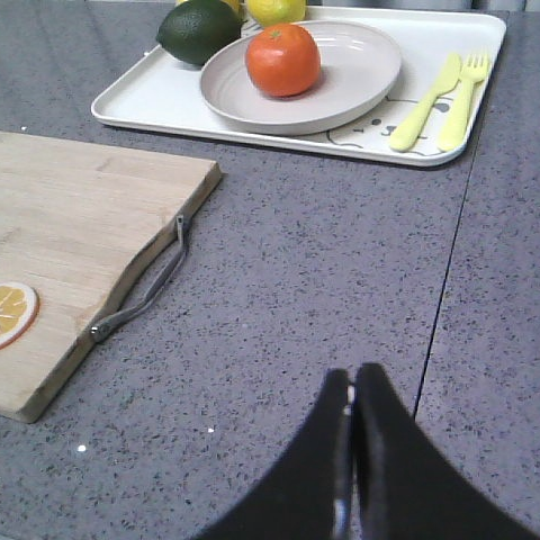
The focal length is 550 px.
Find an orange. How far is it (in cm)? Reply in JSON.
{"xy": [282, 61], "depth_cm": 50.9}
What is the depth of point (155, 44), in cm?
66.9
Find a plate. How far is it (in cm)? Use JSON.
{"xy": [360, 56], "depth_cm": 59.7}
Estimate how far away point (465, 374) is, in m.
0.326
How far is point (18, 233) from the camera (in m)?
0.428
